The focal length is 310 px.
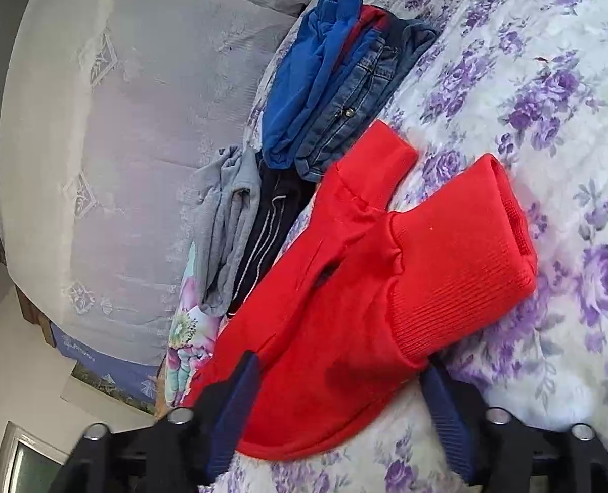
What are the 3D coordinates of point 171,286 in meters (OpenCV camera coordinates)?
(-0.484, 0.133, 1.053)

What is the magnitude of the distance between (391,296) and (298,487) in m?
0.14

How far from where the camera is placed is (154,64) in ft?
2.03

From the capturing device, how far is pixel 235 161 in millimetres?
460

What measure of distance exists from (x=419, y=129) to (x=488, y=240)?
0.15 m

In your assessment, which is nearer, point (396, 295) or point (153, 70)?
point (396, 295)

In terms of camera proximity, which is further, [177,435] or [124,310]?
[124,310]

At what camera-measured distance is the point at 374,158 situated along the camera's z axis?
217mm

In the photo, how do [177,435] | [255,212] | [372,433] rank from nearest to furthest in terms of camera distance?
[177,435] → [372,433] → [255,212]

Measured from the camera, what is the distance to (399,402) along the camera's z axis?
116mm

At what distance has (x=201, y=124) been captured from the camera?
0.73 meters

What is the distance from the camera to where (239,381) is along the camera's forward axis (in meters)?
0.10

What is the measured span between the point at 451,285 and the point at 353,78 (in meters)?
0.28

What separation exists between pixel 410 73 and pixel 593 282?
28.2 cm

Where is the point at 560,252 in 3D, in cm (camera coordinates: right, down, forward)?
(7.9, 0.0, 7.3)

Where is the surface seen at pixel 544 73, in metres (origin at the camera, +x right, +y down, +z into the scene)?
(0.108, -0.087, 0.097)

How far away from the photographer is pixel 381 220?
13.8 cm

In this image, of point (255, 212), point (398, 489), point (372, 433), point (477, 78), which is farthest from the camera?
point (255, 212)

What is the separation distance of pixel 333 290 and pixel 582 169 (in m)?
0.13

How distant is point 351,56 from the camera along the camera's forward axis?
0.927ft

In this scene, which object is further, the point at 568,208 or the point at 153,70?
the point at 153,70

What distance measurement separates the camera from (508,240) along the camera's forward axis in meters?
0.07

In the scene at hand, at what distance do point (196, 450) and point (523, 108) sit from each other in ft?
0.59
